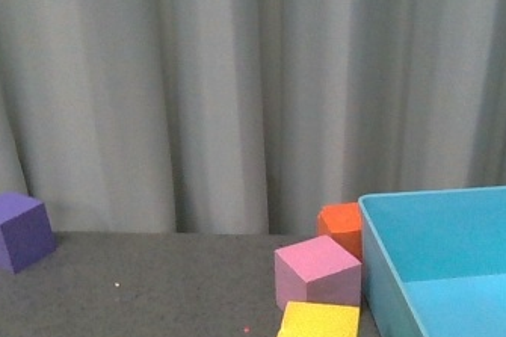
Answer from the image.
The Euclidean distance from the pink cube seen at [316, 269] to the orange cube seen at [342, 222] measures 9 cm.
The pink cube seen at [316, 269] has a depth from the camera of 53 cm.
